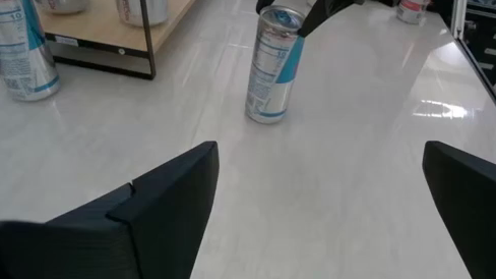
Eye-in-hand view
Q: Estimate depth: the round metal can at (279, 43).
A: 0.348 meters.
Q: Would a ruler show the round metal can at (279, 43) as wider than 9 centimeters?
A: Nope.
